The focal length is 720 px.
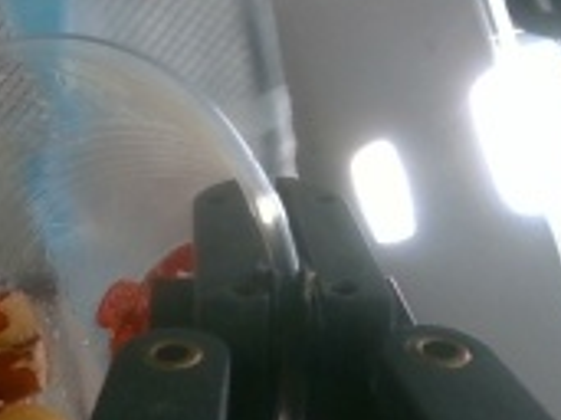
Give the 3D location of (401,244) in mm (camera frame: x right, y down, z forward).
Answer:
(489, 140, 3030)

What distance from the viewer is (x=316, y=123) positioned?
122.52 inches

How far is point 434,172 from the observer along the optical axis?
108.43 inches

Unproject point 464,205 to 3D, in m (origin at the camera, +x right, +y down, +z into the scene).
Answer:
(0.664, -0.020, 2.720)

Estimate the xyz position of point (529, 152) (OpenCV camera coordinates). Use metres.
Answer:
(0.790, -0.187, 2.395)

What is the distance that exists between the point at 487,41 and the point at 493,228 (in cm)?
67.7

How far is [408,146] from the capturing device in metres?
2.792

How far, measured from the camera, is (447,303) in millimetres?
2967

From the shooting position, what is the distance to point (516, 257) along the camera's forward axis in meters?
2.638

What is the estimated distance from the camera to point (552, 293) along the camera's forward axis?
8.462 ft

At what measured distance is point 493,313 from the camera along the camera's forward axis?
110.74 inches

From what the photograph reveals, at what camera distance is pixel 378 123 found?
112.46 inches

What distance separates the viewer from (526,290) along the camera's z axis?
2.661m
